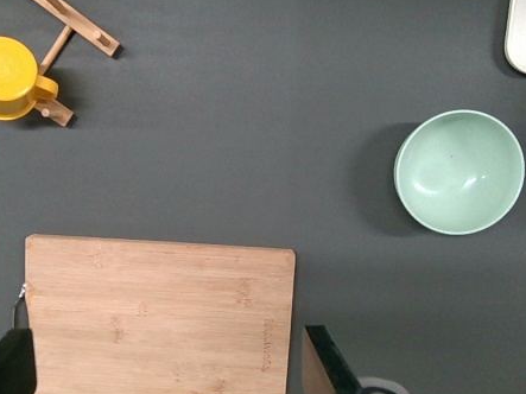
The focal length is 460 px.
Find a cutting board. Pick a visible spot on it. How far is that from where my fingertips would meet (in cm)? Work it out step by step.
Where the fingertips would meet: at (170, 357), depth ≈ 16.4 cm
Cutting board: at (160, 335), depth ≈ 56.7 cm
Ahead = object depth - fingertip depth = 56.7 - 16.4 = 40.3 cm
Right of the fingertips ≈ -3.7 cm
Down from the fingertips ≈ 12.6 cm
Straight-line distance = √(ahead² + right² + down²) = √(40.3² + (-3.7)² + 12.6²) = 42.4 cm
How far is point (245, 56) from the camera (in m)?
0.543
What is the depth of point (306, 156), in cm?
55.0
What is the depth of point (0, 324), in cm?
58.9
